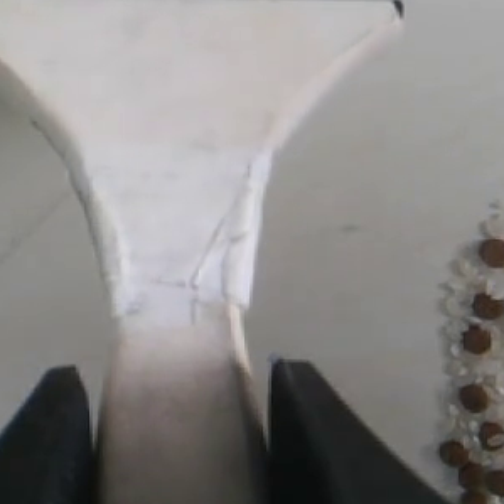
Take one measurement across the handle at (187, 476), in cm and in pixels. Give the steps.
Real span ≈ 1.9 cm
Edges: (98, 476), (263, 476)
Span in pixels = 263 − 98 = 165 px
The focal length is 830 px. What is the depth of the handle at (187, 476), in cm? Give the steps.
Distance = focal length × real span / span in pixels = 830 × 1.9 / 165 = 9.6 cm
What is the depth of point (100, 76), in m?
0.108
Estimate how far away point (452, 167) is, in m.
0.221
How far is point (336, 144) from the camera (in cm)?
22.3
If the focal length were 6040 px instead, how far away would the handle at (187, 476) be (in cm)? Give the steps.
Distance = focal length × real span / span in pixels = 6040 × 1.9 / 165 = 69.6 cm
